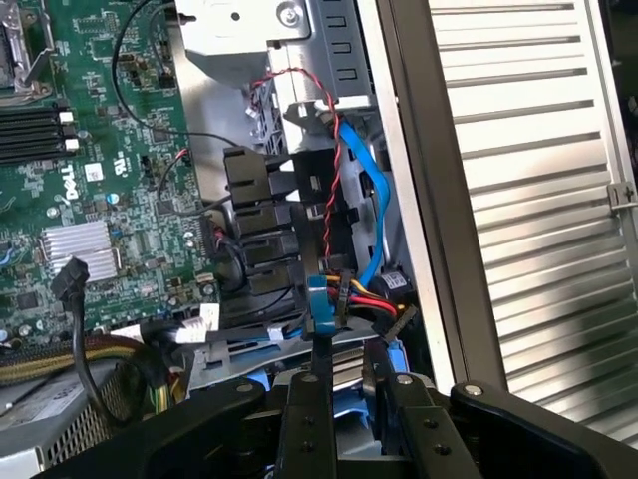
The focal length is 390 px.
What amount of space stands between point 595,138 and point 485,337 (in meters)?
0.392

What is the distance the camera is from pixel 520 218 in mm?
440

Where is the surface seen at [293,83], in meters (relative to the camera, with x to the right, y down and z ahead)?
(-0.017, -0.109, 0.266)

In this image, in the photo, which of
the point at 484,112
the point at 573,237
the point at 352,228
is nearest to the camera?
the point at 352,228

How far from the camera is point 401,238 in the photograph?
0.238m

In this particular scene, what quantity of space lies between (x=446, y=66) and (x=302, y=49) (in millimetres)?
213

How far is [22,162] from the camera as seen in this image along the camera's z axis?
294 millimetres

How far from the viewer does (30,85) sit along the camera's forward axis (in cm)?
29.3

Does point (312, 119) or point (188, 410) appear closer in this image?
point (188, 410)

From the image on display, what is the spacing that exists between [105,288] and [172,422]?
255 mm

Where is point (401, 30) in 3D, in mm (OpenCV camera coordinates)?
(45, -116, 212)

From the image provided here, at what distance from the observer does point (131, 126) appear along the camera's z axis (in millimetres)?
316

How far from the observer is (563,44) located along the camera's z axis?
1.497ft

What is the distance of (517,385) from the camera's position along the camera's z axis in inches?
16.77

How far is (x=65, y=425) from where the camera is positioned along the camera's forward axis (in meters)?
0.188

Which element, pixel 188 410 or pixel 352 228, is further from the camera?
pixel 352 228

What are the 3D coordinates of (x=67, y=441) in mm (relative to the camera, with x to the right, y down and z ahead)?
(-120, 95, 186)

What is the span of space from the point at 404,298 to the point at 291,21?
202 millimetres

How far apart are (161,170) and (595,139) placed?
19.26 inches

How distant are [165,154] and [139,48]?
0.292ft

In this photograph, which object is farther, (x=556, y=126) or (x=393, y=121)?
(x=556, y=126)

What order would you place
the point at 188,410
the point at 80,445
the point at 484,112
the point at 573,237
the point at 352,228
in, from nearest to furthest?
the point at 188,410 < the point at 80,445 < the point at 352,228 < the point at 484,112 < the point at 573,237

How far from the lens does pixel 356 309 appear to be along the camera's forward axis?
10.80 inches
